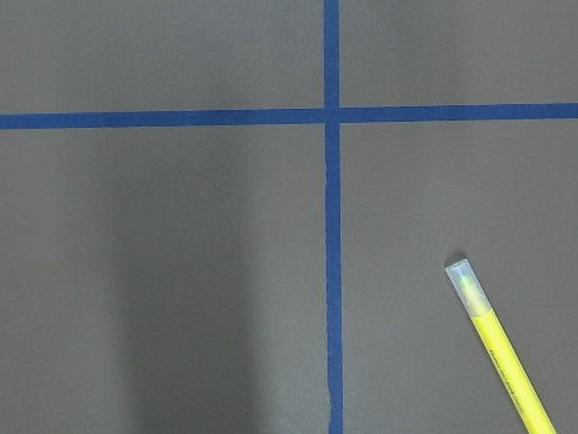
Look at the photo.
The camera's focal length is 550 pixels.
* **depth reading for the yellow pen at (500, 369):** 35.6 cm.
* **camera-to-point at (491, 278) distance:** 35.9 cm.
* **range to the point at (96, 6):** 36.5 cm.
